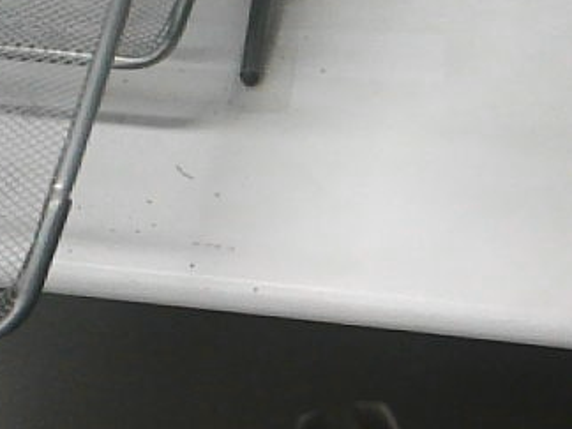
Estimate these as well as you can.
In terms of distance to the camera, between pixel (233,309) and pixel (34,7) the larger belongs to pixel (34,7).
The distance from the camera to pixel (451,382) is 107.1 centimeters.
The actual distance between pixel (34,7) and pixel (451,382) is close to 76.1 centimeters.
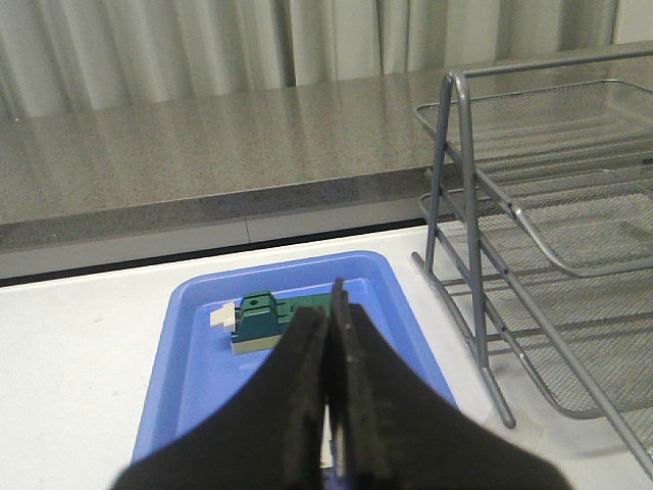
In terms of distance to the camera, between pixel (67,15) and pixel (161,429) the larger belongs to pixel (67,15).
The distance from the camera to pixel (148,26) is 107.0 centimeters.
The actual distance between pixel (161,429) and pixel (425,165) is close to 45.9 centimeters.
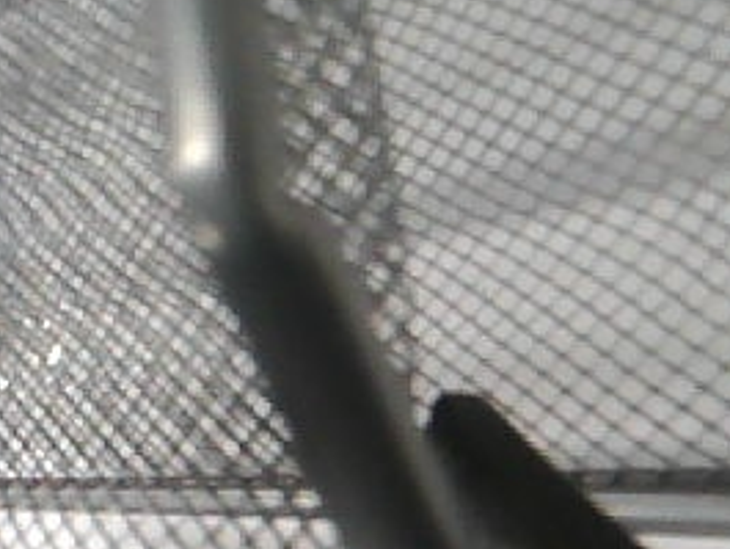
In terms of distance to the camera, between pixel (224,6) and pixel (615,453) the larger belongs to pixel (615,453).
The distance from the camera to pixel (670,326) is 20.4 centimeters.
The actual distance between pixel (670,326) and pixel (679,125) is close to 2.9 centimeters.
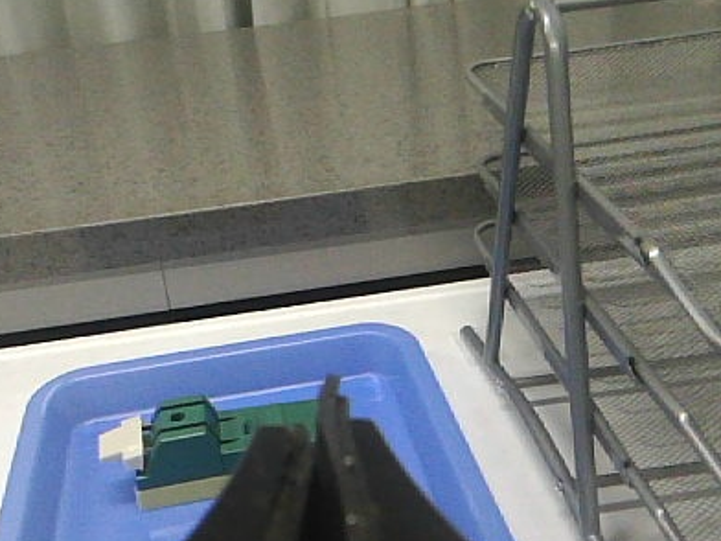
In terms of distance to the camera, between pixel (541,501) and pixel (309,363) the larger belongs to pixel (309,363).
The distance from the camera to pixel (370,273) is 73.4 centimeters.
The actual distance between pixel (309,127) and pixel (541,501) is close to 42.9 centimeters.
